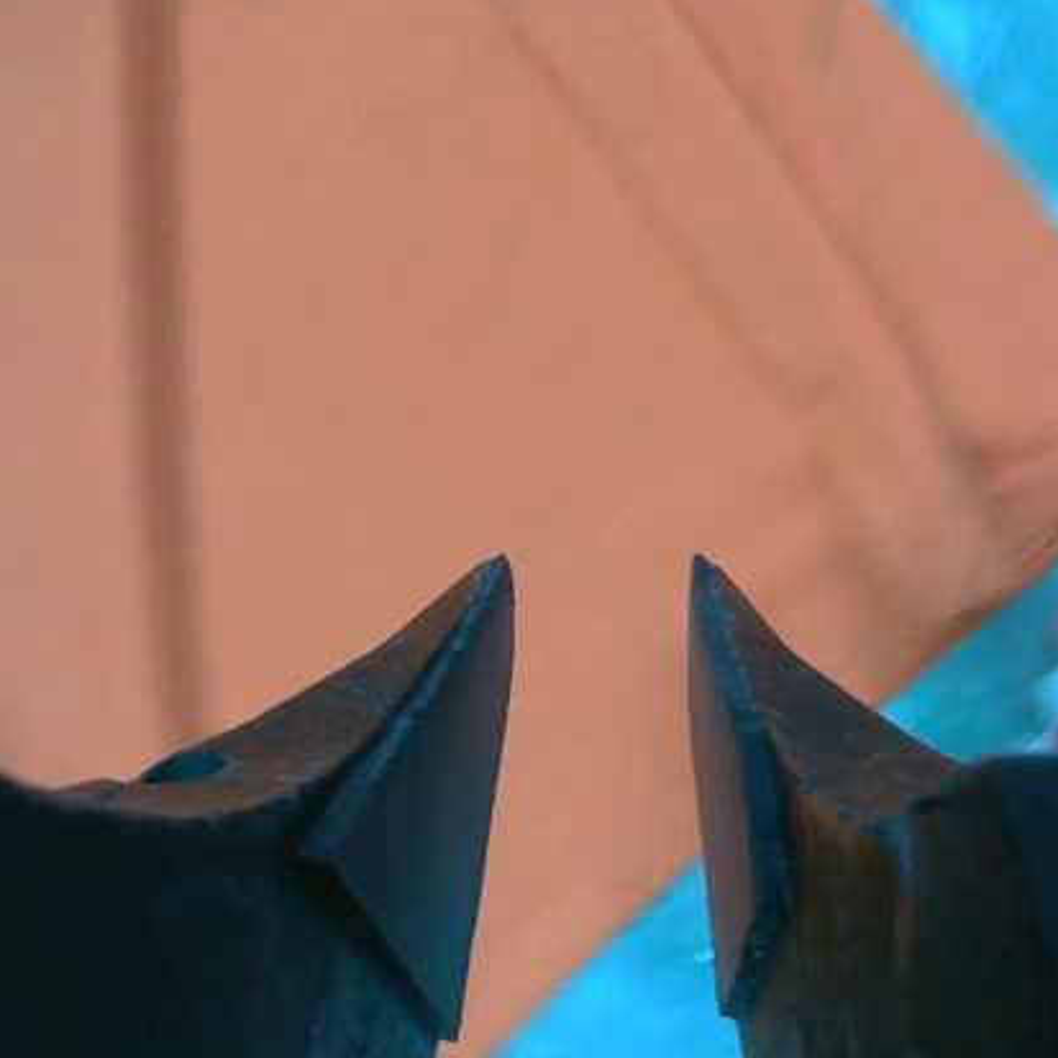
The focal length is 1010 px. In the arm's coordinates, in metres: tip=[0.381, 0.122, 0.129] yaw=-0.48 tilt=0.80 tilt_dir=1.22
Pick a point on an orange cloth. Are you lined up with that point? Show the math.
Orange cloth: pixel (347, 224)
Going straight down, the gripper lands at: (677, 495)
Error right in the picture ≈ -0.088 m
Error up in the picture ≈ 0.072 m
Picture right, in the arm's axes = (cos(yaw), sin(yaw)) = (cos(-0.48), sin(-0.48)) = (0.887, -0.462)
Picture up, in the arm's axes = (-sin(yaw), cos(yaw)) = (0.462, 0.887)
Move = error right × picture right + error up × picture up = -0.088 × (0.887, -0.462) + 0.072 × (0.462, 0.887) = (-0.045, 0.105) m
New position = tip + move = (0.381, 0.122) + (-0.045, 0.105) = (0.336, 0.227) m
Length of the move = √((-0.045)² + 0.105²) = 0.114 m
Lined up (within 0.02 m)? 0.114 ≥ 0.02, so no
